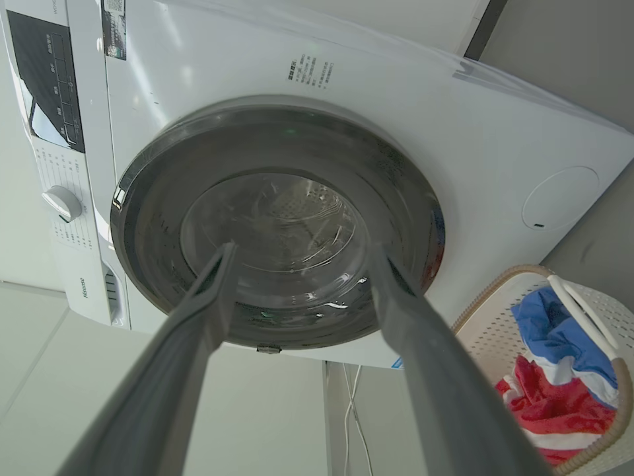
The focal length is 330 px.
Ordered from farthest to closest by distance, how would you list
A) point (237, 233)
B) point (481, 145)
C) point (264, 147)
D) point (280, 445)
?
1. point (280, 445)
2. point (237, 233)
3. point (481, 145)
4. point (264, 147)

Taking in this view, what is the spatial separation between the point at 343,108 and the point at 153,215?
0.944ft

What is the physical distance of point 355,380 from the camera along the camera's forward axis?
1.313 metres

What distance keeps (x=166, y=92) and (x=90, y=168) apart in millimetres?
164

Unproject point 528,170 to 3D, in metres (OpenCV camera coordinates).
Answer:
(0.289, -0.092, 0.460)

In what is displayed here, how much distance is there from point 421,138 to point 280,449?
1.241 metres

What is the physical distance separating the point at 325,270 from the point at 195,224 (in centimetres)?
24.9

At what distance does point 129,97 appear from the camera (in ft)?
1.202

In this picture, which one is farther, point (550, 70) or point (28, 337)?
point (28, 337)

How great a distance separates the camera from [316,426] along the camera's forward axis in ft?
4.305

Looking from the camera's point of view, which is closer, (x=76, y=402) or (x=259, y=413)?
(x=76, y=402)

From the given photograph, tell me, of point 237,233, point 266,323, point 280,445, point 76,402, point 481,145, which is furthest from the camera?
point 280,445

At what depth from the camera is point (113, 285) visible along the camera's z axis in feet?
1.842

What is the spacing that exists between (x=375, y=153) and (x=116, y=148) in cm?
32.7

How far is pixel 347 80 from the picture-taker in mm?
370

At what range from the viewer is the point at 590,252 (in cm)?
52.6

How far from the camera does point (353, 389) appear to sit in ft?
4.406

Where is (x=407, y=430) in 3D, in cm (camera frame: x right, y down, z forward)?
(24.7, 53.0, 91.2)

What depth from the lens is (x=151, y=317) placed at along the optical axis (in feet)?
2.006

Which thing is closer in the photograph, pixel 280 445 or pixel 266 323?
pixel 266 323

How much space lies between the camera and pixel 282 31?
1.100ft

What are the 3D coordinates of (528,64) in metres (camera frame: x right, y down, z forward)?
(0.462, -0.380, 0.724)

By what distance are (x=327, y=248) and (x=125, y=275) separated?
1.169 feet
